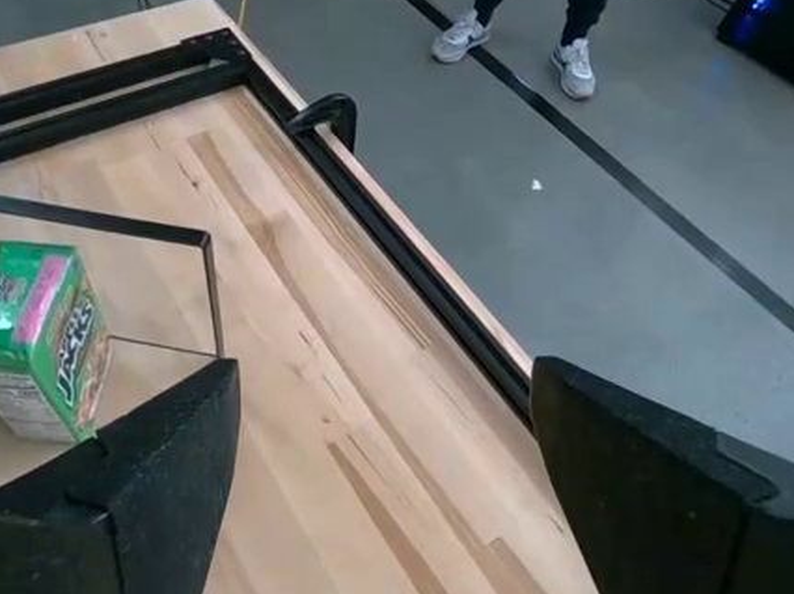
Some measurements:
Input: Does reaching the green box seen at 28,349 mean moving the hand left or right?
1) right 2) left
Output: 2
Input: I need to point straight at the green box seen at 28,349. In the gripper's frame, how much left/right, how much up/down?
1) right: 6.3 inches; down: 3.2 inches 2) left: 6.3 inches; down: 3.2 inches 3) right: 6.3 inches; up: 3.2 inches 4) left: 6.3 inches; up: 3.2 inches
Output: 2
